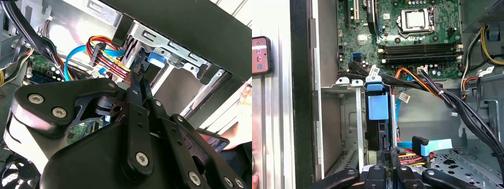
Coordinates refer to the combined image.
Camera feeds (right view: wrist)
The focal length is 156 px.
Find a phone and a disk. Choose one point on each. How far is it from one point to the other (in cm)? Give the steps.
Phone: pixel (260, 55), depth ≈ 32.6 cm
Disk: pixel (378, 106), depth ≈ 17.1 cm
Offset across the image ≈ 26.8 cm
Depth offset = 32.6 − 17.1 = 15.5 cm
Total distance = √(offset across the image² + depth offset²) = √(26.8² + 15.5²) = 31.0 cm
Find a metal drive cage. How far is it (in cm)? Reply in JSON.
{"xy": [345, 84], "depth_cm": 17.9}
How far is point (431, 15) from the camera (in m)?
0.31
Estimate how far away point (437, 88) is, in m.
0.25
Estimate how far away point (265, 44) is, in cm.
32.7
